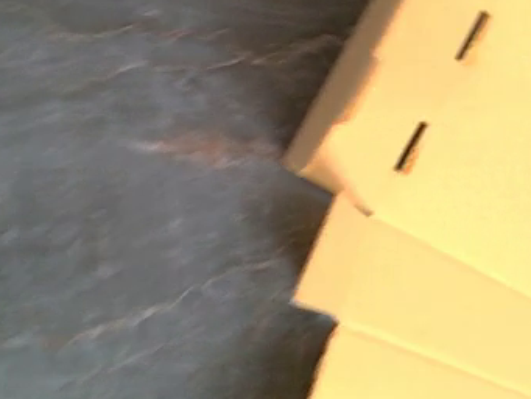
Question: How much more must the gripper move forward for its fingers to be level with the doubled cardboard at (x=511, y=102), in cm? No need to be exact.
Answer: ~15 cm.

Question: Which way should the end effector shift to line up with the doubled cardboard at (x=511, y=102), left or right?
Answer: Right.

